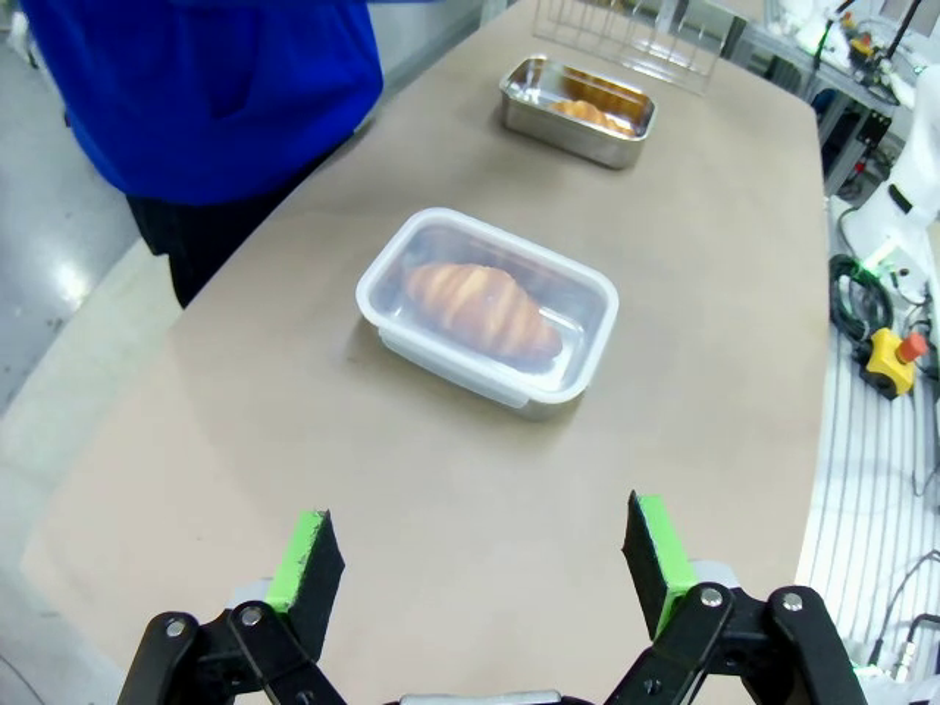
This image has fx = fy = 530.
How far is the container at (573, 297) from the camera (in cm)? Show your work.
True size ≈ 19.3 cm
Opposite edges: (376, 258), (598, 360)
Apparent size = √((598 - 376)² + (360 - 258)²) = 244 px
Distance = focal length · true size / apparent size = 530 · 19.3 / 244 = 41.9 cm
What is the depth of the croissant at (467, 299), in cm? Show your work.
True size ≈ 14.3 cm
Opposite edges: (412, 272), (561, 346)
Apparent size = √((561 - 412)² + (346 - 272)²) = 166 px
Distance = focal length · true size / apparent size = 530 · 14.3 / 166 = 45.7 cm
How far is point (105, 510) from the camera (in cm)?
34.7
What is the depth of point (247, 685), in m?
0.09
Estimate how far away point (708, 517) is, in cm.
39.8
